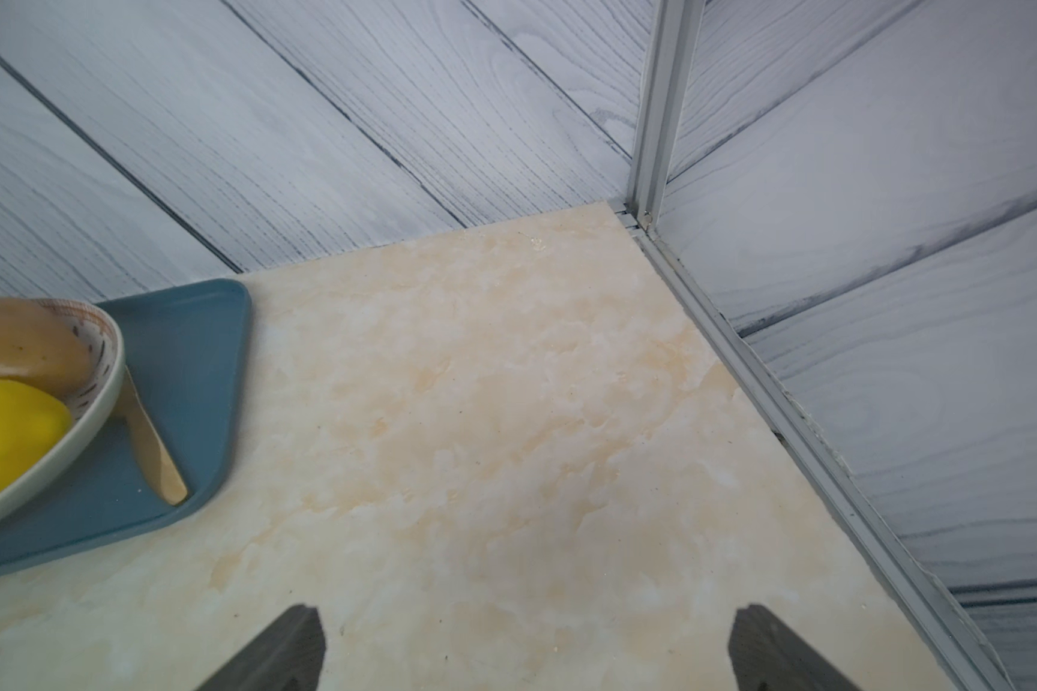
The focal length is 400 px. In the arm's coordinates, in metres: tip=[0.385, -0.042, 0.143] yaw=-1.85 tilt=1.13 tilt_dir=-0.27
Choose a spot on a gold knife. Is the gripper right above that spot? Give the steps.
Gold knife: pixel (163, 478)
Spot straight below the gripper: (547, 663)
Error right in the image ≈ -0.241 m
Error up in the image ≈ 0.088 m
Image right, in the arm's axes = (cos(yaw), sin(yaw)) = (cos(-1.85), sin(-1.85)) = (-0.276, -0.961)
Image up, in the arm's axes = (-sin(yaw), cos(yaw)) = (0.961, -0.276)
Move = error right × image right + error up × image up = -0.241 × (-0.276, -0.961) + 0.088 × (0.961, -0.276) = (0.151, 0.207) m
Goal = tip + move = (0.385, -0.042) + (0.151, 0.207) = (0.536, 0.165) m
Distance to move = √(0.151² + 0.207²) = 0.256 m
Lined up (within 0.02 m)? 0.256 ≥ 0.02, so no
